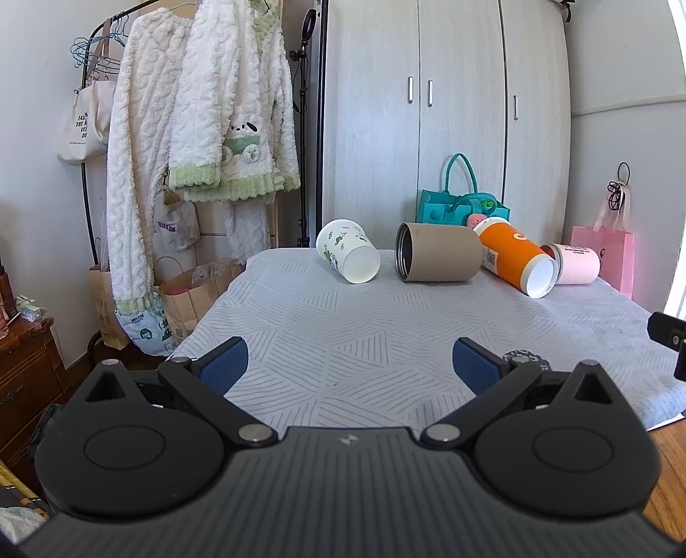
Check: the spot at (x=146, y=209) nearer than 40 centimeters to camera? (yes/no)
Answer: no
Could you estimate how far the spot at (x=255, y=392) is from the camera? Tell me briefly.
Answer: 20.1 centimeters, roughly.
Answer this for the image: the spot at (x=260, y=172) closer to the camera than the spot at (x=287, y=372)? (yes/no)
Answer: no
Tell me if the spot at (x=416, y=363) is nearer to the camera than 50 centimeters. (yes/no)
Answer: yes
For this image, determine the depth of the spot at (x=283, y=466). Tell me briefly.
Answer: That's 5.0 centimeters.
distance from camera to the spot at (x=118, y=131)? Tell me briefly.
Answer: 61.9 centimeters.
